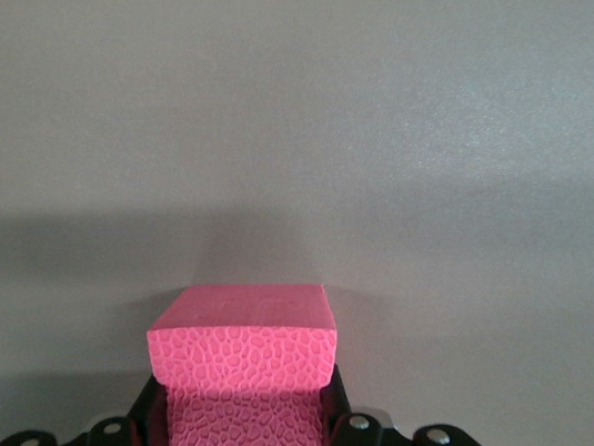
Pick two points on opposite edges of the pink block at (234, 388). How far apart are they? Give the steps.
Actual span ≈ 4.9 cm
Endpoints: (168, 388), (319, 388)
Apparent span = 319 − 168 = 151 px
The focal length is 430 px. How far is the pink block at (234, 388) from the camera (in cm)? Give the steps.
Depth = focal length × actual span / apparent span = 430 × 4.9 / 151 = 14.0 cm
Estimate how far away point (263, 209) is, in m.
0.191
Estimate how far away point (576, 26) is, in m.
0.179
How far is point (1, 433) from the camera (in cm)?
20.6
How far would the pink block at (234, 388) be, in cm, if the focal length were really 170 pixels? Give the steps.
Depth = focal length × actual span / apparent span = 170 × 4.9 / 151 = 5.5 cm
